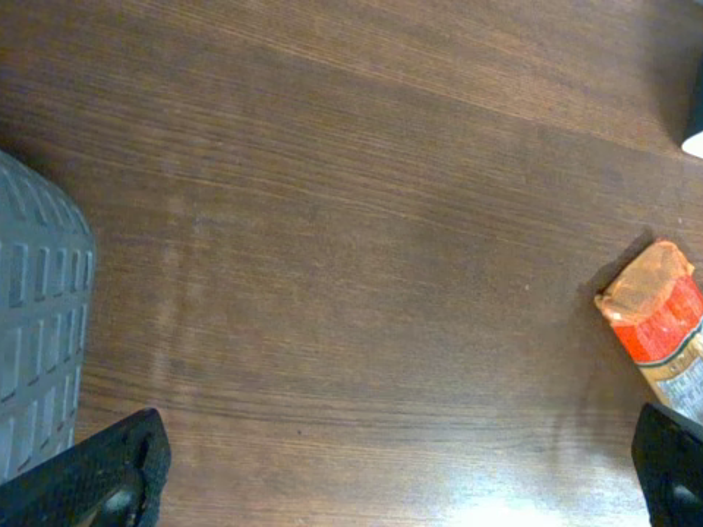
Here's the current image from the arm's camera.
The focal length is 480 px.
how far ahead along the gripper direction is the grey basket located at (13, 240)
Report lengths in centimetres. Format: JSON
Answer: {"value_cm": 10.2}
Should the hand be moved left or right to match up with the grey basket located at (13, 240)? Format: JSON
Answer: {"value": "left"}
